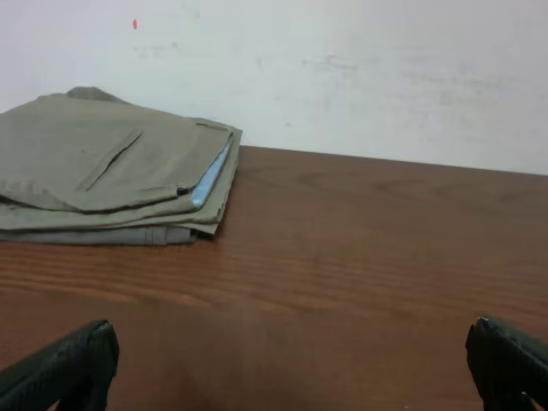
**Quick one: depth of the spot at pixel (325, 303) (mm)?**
Approximately 333 millimetres.

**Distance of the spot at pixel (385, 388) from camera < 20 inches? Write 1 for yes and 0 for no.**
1

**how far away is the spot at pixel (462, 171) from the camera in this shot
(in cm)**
60.6 centimetres or so.

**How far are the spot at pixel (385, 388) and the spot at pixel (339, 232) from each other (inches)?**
About 7.6 inches apart.

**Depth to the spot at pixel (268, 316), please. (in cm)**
31.4 centimetres or so.

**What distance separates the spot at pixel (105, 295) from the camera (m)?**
Somewhere near 0.321 metres.

